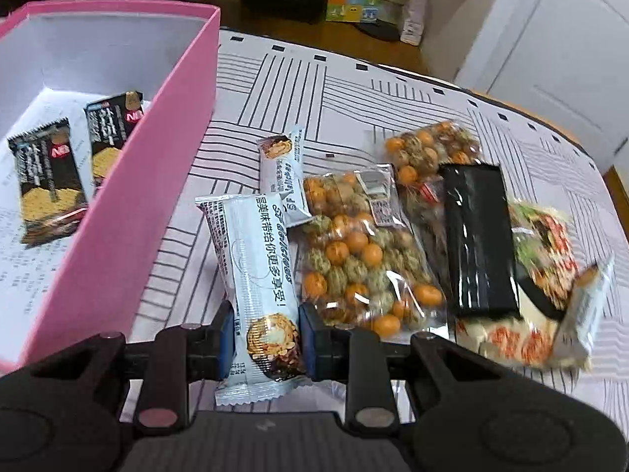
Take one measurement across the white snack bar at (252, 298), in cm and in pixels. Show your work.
Actual size: about 8.8 cm
Endpoints: (244, 194), (260, 401)
Size in the image = sqrt((260 - 244)^2 + (401 - 194)^2) = 208 px
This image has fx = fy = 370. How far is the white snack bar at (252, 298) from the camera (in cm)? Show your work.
Depth = focal length * actual size / size in the image = 370 * 8.8 / 208 = 15.7 cm
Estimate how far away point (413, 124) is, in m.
0.384
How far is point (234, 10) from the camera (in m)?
1.415
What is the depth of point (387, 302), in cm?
22.4
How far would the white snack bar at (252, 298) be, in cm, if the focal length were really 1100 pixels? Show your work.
Depth = focal length * actual size / size in the image = 1100 * 8.8 / 208 = 46.5 cm
